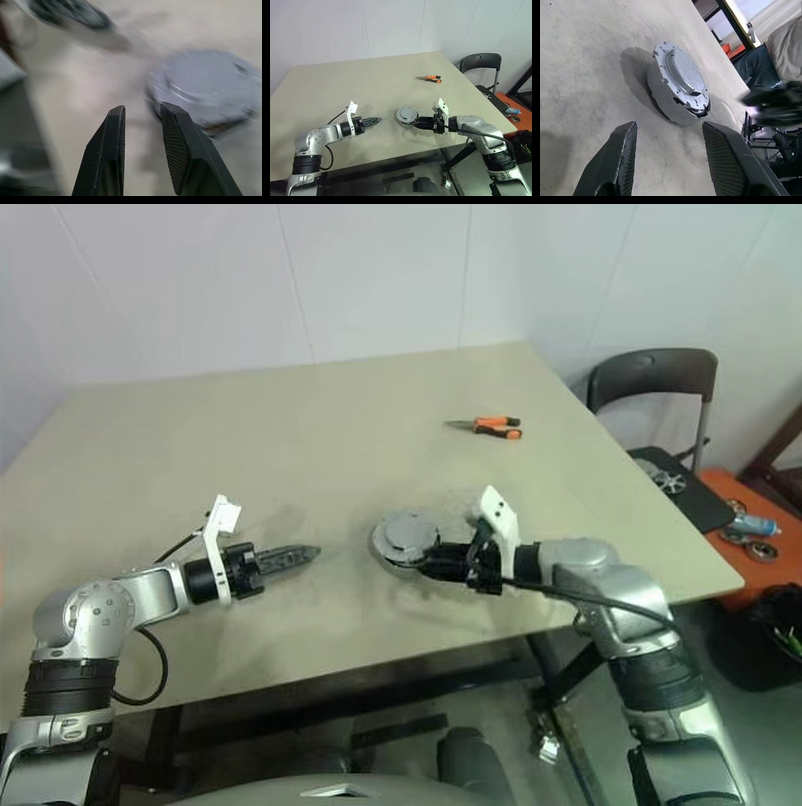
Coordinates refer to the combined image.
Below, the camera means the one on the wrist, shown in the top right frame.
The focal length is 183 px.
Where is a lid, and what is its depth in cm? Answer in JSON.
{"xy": [684, 74], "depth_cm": 18.7}
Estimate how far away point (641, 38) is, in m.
0.228
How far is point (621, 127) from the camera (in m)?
0.118
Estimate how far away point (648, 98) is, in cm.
18.0
